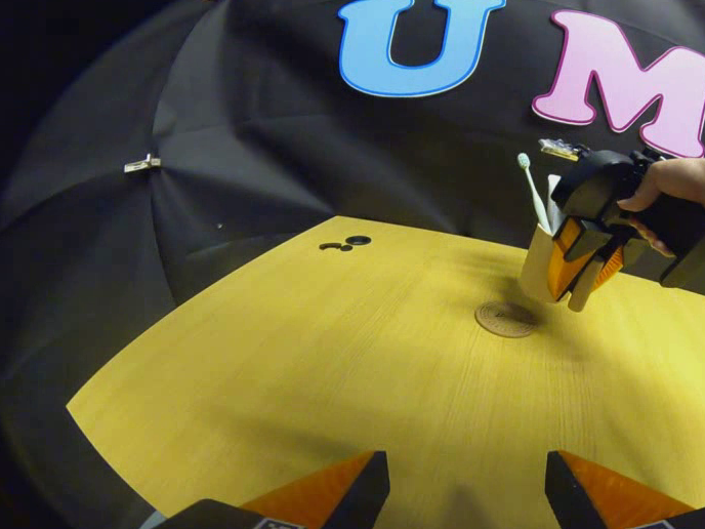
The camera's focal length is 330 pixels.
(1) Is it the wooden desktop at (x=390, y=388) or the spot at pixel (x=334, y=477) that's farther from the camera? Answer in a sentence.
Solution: It would be the wooden desktop at (x=390, y=388).
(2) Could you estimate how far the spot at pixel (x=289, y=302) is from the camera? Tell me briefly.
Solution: Estimated at 45.8 centimeters.
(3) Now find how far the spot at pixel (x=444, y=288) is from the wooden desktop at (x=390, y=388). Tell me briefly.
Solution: roughly 23.6 centimeters
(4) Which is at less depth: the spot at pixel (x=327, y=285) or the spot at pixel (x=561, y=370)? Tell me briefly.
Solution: The spot at pixel (x=561, y=370), I think.
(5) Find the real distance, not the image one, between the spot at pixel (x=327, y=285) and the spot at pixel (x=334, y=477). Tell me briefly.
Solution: About 39.3 centimeters apart.
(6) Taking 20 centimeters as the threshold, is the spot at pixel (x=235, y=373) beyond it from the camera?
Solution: yes
